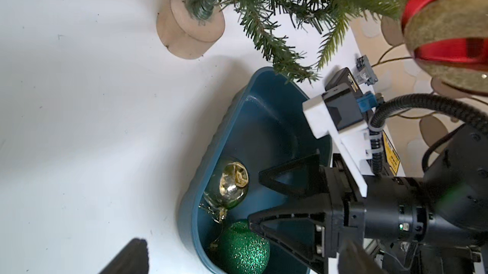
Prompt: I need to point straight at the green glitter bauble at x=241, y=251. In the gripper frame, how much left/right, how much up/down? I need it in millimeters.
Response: Left by 3mm / down by 156mm.

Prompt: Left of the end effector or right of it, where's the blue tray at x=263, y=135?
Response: Right.

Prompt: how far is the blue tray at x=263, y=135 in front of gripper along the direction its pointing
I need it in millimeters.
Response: 268mm.

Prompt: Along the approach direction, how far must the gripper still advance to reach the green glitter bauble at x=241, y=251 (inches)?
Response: 4.3in.

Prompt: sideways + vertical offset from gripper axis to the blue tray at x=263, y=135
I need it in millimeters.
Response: Right by 30mm / down by 124mm.

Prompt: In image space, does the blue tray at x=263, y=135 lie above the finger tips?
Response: Yes.

